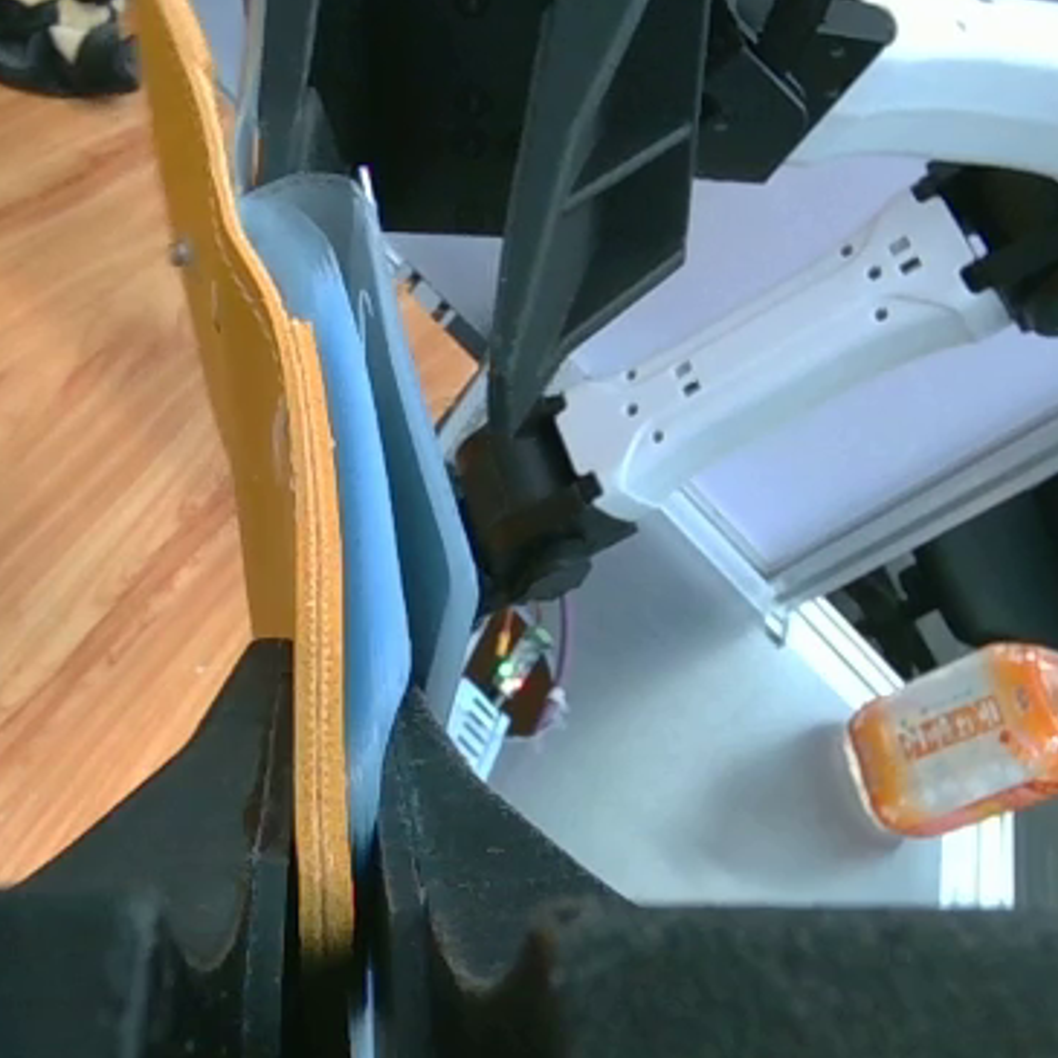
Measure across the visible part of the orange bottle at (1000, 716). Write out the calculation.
True span ~ 10.3 cm
Endpoints: (975, 652), (1034, 800)
Apparent span = sqrt((1034 - 975)**2 + (800 - 652)**2) = 159 px
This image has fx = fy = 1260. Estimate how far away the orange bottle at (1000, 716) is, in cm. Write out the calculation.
Distance from the camera = focal length * true span / apparent span = 1260 * 10.3 / 159 = 81.6 cm
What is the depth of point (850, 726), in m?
0.92
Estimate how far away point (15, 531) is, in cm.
57.4
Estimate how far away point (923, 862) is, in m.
0.92
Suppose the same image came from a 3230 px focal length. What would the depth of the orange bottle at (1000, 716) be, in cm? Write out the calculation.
Distance from the camera = focal length * true span / apparent span = 3230 * 10.3 / 159 = 209.2 cm
